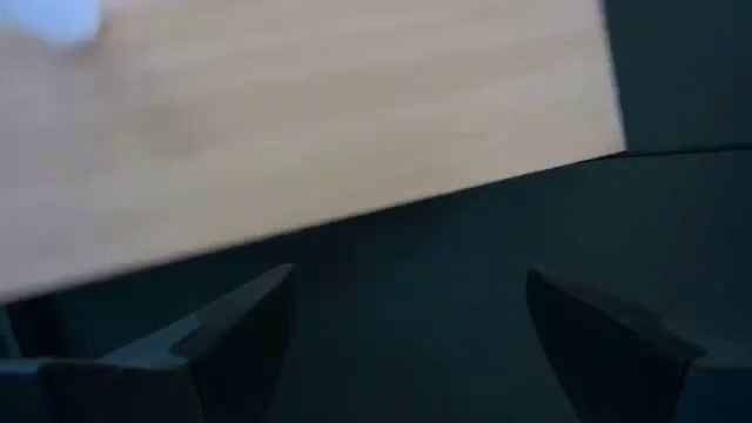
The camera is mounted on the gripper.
Operator: Report the horizontal and vertical correction that brings the gripper in line with the white bottle @ (61,21).
Robot: 17.2 centimetres left, then 8.2 centimetres up.
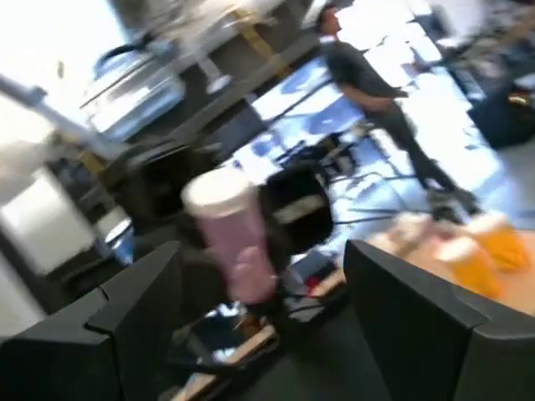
Operator: Report the horizontal and vertical correction that brings the gripper in line with the pink bottle @ (221,201).
Robot: 1.7 centimetres left, then 0.4 centimetres up.
